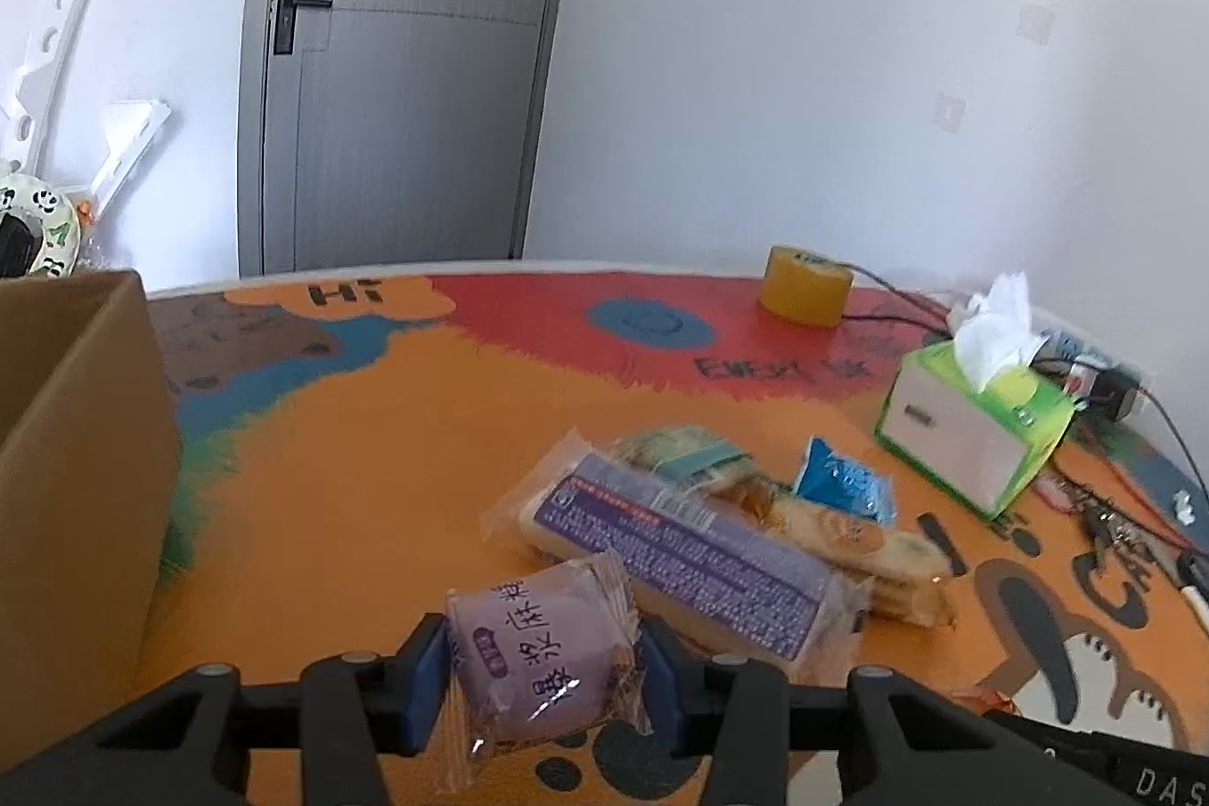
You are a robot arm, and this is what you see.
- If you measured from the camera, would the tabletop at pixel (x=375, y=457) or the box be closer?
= box
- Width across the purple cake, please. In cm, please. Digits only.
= 3.9
